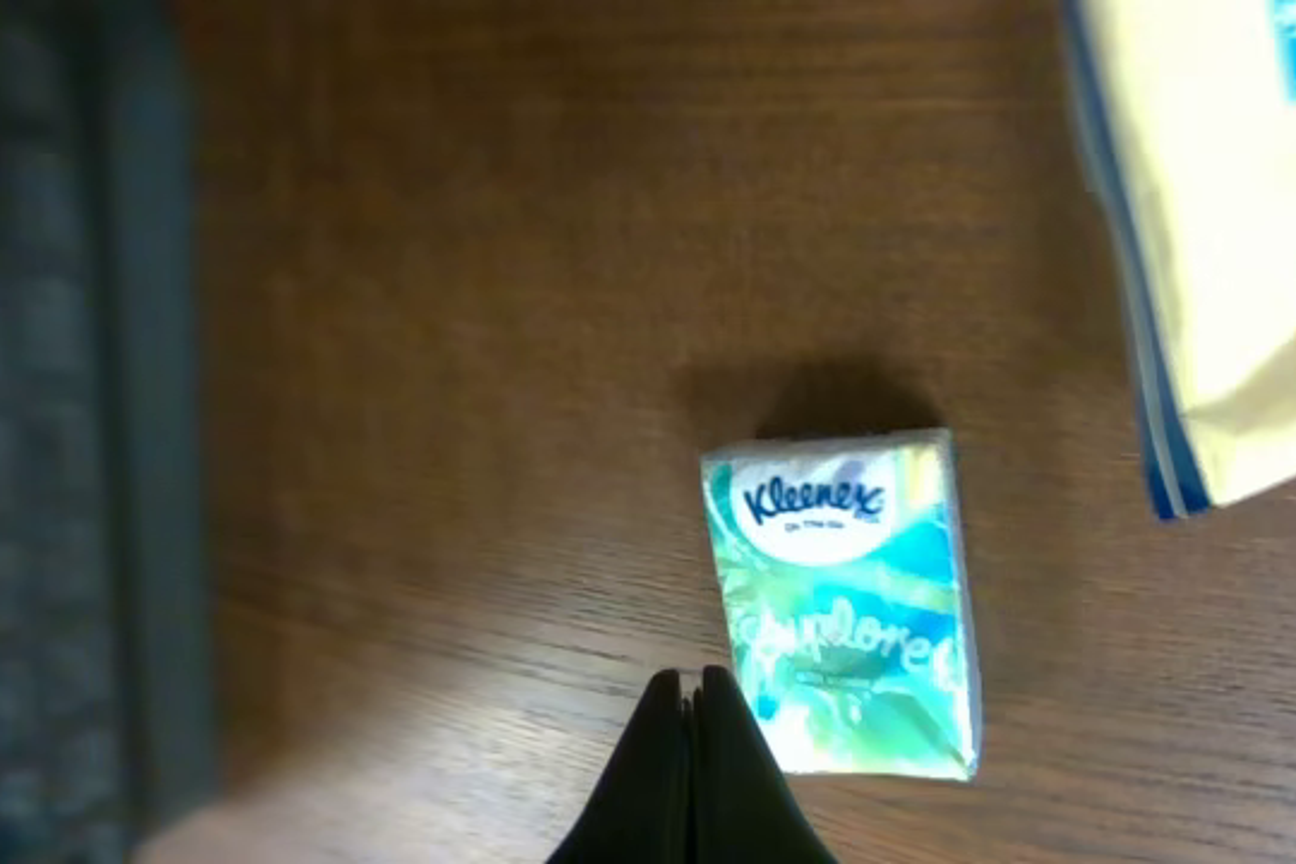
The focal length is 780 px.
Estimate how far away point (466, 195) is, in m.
0.220
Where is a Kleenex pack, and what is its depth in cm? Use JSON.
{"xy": [834, 512], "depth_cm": 16.1}
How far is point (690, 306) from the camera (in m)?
0.199
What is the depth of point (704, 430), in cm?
20.3
